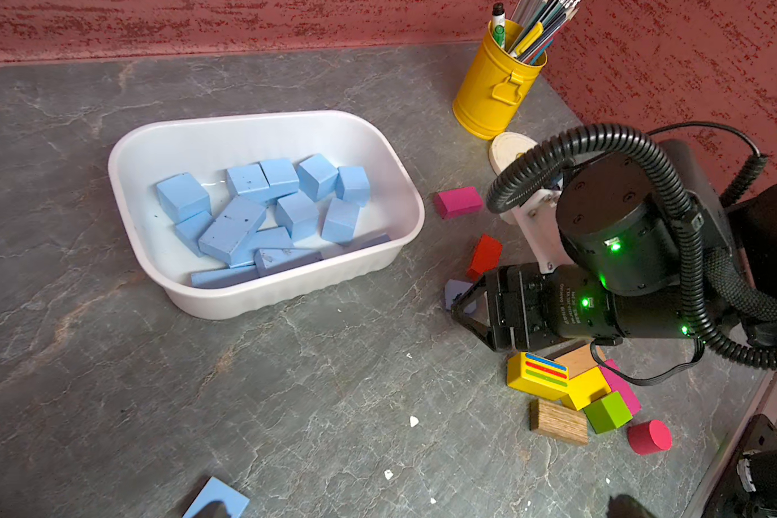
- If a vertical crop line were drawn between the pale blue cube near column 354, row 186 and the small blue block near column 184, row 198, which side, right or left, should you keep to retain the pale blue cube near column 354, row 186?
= right
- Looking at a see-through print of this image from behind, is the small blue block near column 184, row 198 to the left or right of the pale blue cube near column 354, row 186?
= right
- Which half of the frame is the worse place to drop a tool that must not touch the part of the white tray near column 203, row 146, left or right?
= left
